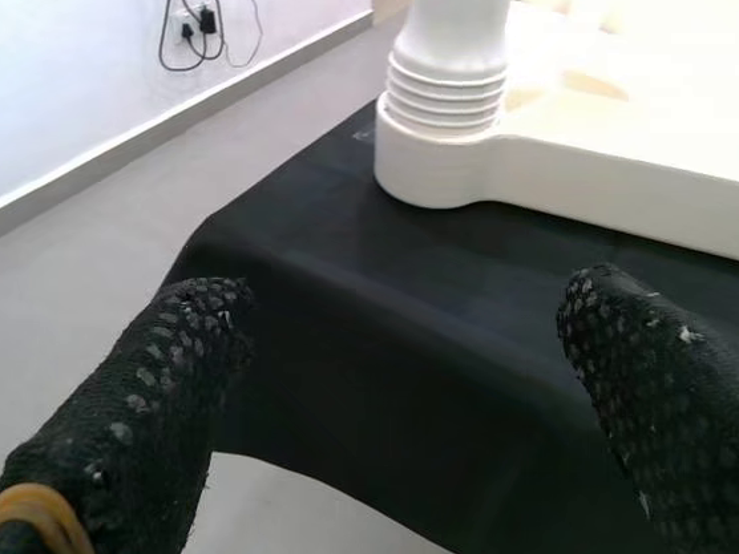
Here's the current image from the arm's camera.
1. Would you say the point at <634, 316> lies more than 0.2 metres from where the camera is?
no
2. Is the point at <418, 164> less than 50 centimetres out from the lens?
yes
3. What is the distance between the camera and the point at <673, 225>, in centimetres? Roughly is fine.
about 24 centimetres
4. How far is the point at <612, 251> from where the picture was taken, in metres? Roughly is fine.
about 0.24 metres
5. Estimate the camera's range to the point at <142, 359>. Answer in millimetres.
about 69 millimetres
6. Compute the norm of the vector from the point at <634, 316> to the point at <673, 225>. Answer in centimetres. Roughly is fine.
about 18 centimetres
